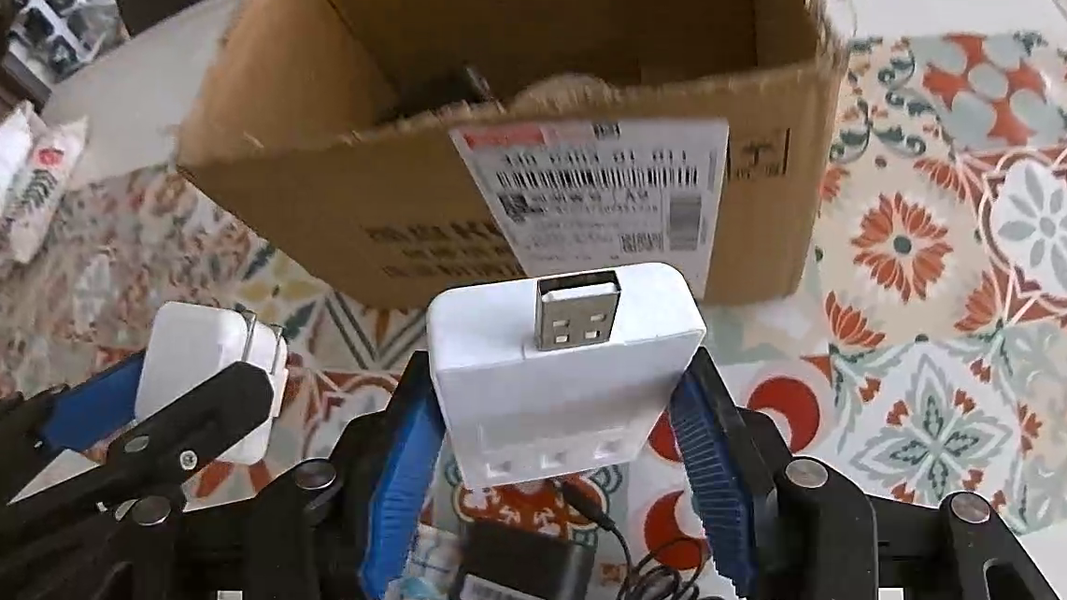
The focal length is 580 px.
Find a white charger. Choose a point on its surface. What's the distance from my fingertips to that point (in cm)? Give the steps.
Where the fingertips would meet: at (562, 377), depth ≈ 12.9 cm
White charger: at (557, 374), depth ≈ 9.7 cm
Forward = object depth - fingertip depth = 9.7 - 12.9 = -3.2 cm
Right of the fingertips ≈ -0.1 cm
Down from the fingertips ≈ -1.0 cm
Total distance = √(forward² + right² + down²) = √((-3.2)² + (-0.1)² + (-1.0)²) = 3.4 cm
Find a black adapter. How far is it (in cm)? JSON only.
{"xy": [515, 577], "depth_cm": 19.5}
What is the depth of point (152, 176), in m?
0.47
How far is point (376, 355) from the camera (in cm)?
29.8
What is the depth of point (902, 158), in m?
0.27
